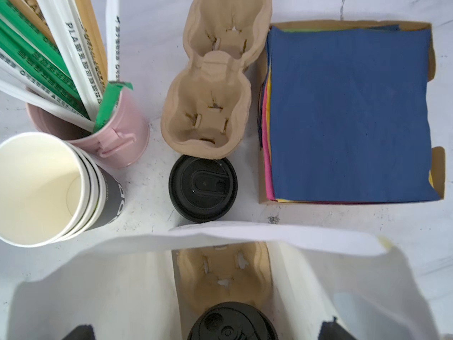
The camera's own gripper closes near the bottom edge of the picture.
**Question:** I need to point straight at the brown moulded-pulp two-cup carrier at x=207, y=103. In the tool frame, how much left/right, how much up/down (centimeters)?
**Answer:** Right: 0.1 centimeters; up: 5.2 centimeters

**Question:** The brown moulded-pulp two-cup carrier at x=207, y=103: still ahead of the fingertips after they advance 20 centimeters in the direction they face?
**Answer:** Yes

